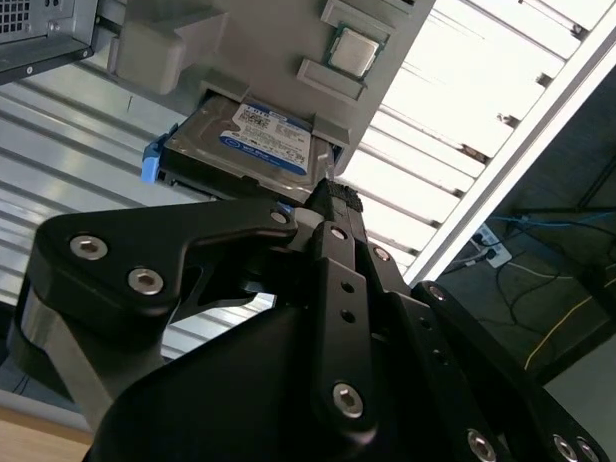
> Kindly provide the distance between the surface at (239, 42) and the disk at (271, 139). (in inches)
3.9 in
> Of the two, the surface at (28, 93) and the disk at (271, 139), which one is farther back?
the surface at (28, 93)
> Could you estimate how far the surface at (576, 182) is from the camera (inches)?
49.3 in
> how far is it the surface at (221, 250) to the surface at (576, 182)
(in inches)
57.4 in
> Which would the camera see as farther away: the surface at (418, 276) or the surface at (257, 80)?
the surface at (418, 276)
